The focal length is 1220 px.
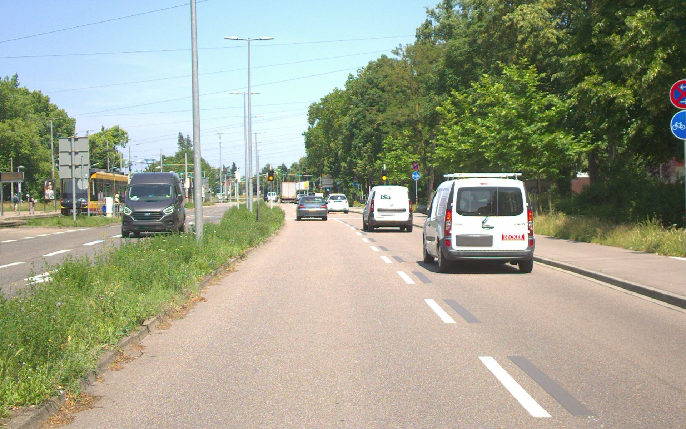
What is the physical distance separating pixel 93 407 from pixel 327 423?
1700 millimetres

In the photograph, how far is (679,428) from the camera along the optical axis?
7.95 m

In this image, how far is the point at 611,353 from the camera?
11.5 metres

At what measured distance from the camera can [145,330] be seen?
12.3 meters

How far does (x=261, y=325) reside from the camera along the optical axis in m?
13.8

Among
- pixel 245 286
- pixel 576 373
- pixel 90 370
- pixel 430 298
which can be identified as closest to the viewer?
pixel 90 370

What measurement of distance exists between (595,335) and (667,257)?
39.9ft

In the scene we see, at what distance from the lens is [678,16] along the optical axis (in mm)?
31192

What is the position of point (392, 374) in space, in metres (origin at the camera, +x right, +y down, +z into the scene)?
(0.43, 1.37, 10.29)

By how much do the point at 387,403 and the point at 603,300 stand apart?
8994 mm

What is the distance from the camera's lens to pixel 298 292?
18133mm

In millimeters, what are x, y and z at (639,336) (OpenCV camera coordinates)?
(3196, 1342, 13085)

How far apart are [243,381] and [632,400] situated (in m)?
3.00

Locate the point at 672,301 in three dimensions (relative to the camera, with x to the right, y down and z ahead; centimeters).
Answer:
(464, 128, 1711)

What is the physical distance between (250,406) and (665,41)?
2338 cm

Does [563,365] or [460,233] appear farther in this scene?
[460,233]

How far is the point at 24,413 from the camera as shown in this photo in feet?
25.3

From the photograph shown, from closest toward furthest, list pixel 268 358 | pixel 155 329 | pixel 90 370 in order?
pixel 90 370, pixel 268 358, pixel 155 329

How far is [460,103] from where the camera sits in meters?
67.8

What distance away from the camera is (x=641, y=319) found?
14.7 meters

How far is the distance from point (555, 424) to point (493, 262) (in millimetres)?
14586

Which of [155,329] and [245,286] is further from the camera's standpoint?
[245,286]
